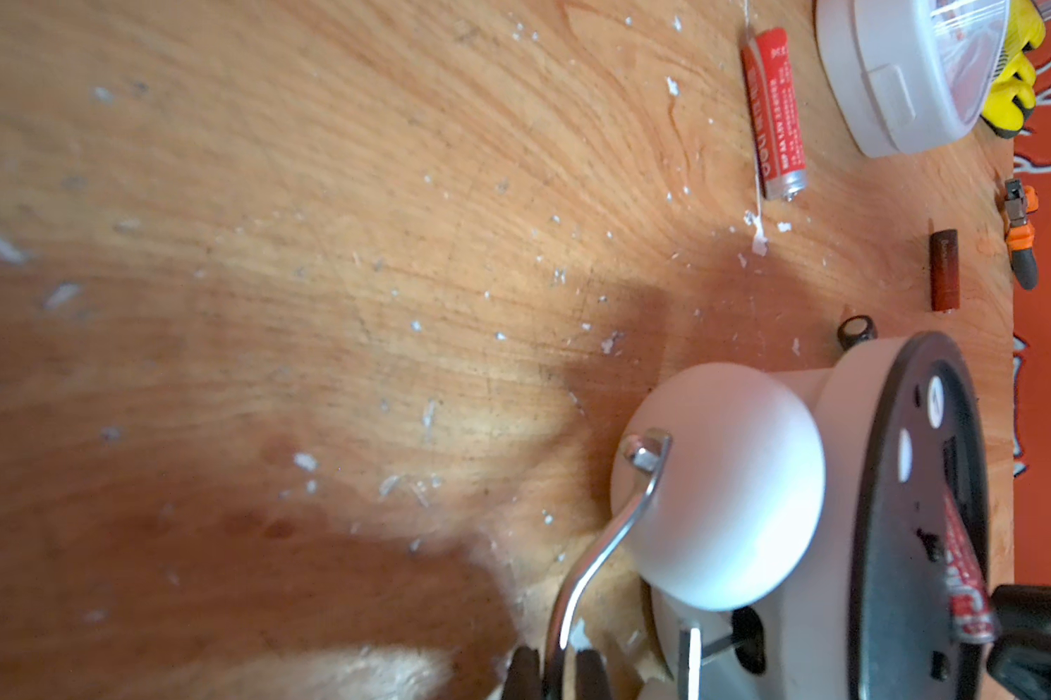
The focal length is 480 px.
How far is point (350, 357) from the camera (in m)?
0.081
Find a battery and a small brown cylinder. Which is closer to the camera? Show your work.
Battery: at (782, 162), depth ≈ 16.2 cm
Small brown cylinder: at (946, 238), depth ≈ 30.1 cm
Depths: 16.2 < 30.1
Closer to the camera: battery
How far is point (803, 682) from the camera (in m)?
0.089
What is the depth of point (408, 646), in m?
0.087
